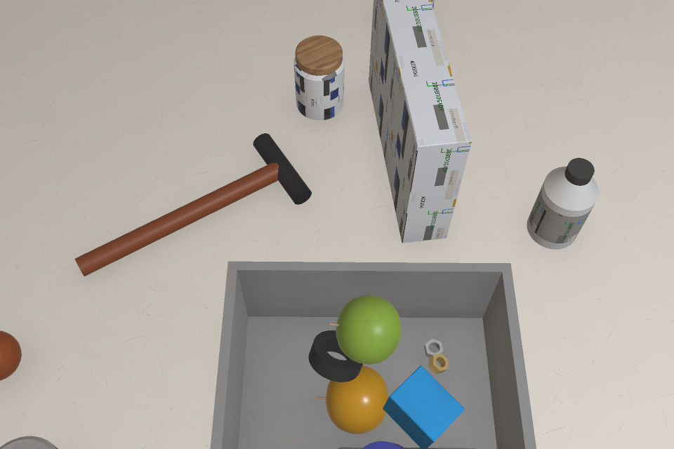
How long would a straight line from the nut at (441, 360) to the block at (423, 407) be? 135 mm
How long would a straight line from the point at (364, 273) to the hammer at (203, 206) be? 261 mm
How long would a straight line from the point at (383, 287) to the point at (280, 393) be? 167 mm
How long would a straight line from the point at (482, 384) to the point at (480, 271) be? 144 mm
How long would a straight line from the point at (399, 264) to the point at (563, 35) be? 560 mm
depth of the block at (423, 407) 694 mm
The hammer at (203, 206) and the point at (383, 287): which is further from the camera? the hammer at (203, 206)
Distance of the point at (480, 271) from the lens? 766 mm
